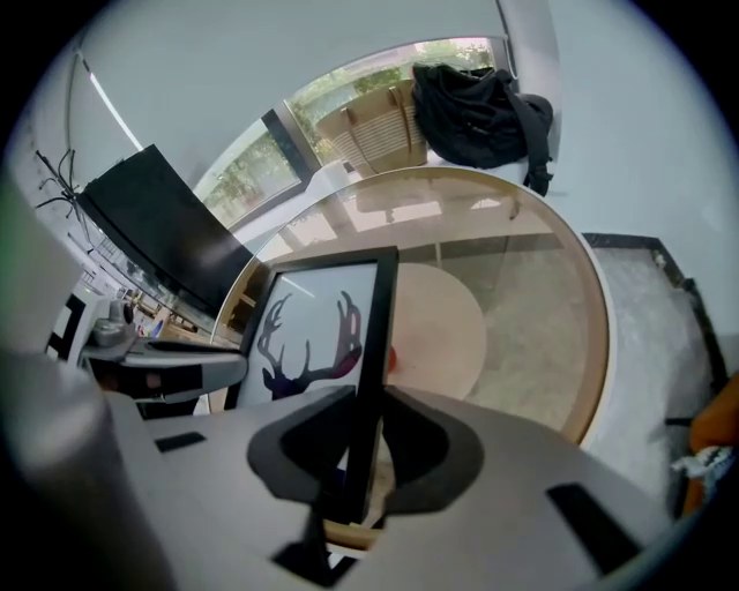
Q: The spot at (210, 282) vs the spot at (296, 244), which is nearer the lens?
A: Comparing how far the spot at (210, 282) and the spot at (296, 244) are from the camera, the nearer is the spot at (296, 244).
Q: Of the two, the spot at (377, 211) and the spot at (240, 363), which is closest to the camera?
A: The nearer to the camera, of the spot at (377, 211) and the spot at (240, 363), is the spot at (240, 363).
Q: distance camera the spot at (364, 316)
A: In camera coordinates, the spot at (364, 316) has a depth of 12.7cm.
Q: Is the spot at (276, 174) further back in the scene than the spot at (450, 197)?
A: Yep
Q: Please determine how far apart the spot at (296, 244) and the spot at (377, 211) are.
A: Measured in 3D, the distance from the spot at (296, 244) to the spot at (377, 211) is 22.5cm.
